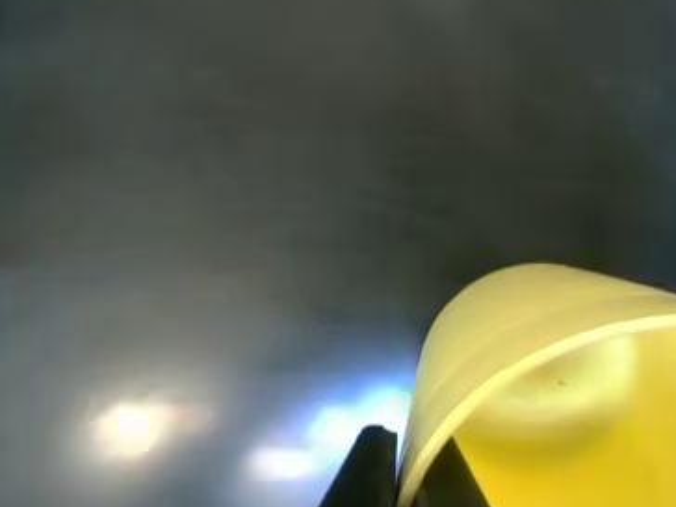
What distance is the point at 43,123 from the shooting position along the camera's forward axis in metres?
0.19

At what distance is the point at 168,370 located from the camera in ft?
0.63

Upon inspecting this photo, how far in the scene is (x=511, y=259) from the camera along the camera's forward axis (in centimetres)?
19.3

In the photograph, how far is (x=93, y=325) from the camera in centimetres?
19.1

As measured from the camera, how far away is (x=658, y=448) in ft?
0.39

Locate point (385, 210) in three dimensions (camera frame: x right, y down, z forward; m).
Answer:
(0.015, -0.013, 0.191)

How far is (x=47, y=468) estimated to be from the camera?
0.629ft

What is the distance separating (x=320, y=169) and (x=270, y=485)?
0.10 m

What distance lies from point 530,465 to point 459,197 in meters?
0.09

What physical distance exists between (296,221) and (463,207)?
0.175 feet

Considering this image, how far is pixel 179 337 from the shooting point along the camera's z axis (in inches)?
7.53

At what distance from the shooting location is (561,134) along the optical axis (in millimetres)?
191

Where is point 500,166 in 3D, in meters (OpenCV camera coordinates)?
(0.052, -0.028, 0.191)

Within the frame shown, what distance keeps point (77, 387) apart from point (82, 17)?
112 millimetres

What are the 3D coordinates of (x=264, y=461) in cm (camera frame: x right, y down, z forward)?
(-2.3, 6.7, 19.3)

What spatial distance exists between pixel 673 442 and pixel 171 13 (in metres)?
0.18

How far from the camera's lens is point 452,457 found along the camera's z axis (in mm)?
85

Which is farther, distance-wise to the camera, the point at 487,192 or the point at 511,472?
the point at 487,192

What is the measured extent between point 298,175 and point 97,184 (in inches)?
2.41

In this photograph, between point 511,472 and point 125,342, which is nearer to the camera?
point 511,472
